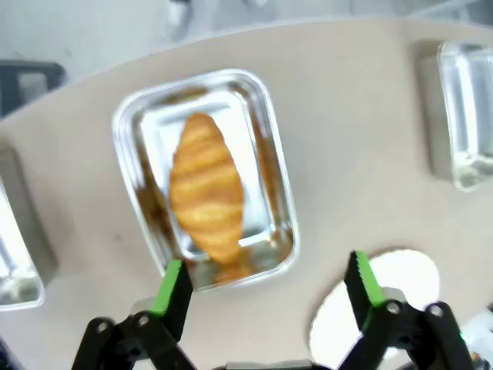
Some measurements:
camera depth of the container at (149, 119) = 24.5 cm.
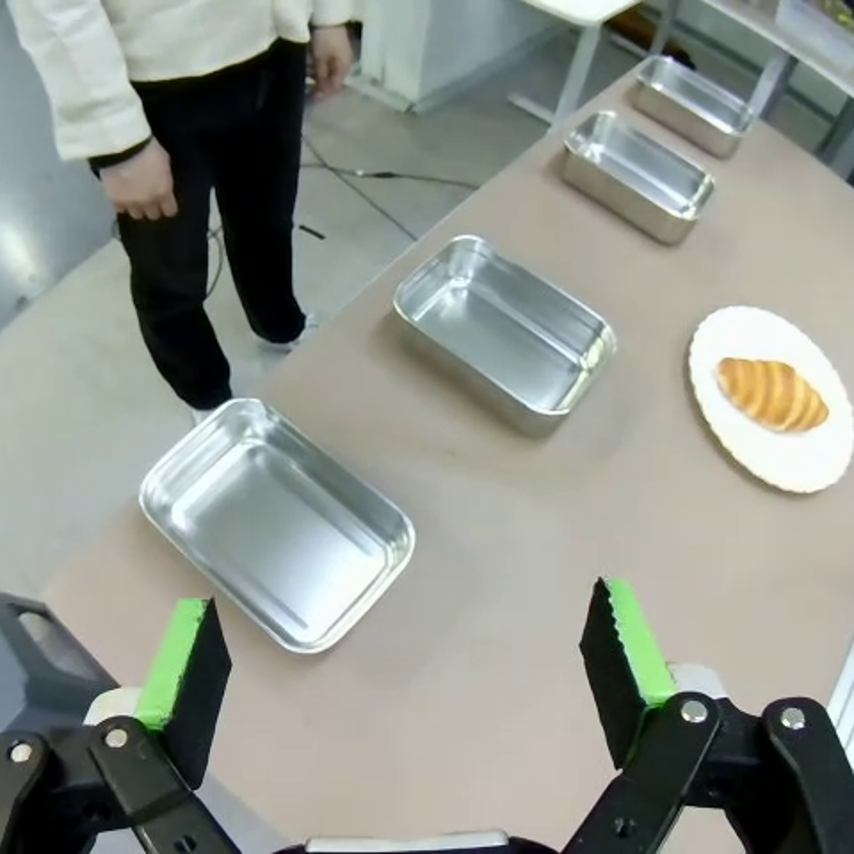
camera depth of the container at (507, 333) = 60.1 cm.
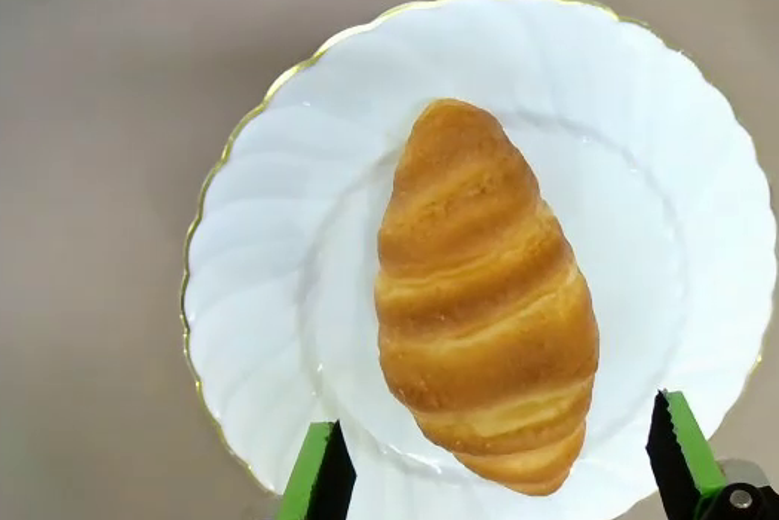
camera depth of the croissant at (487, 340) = 14.6 cm.
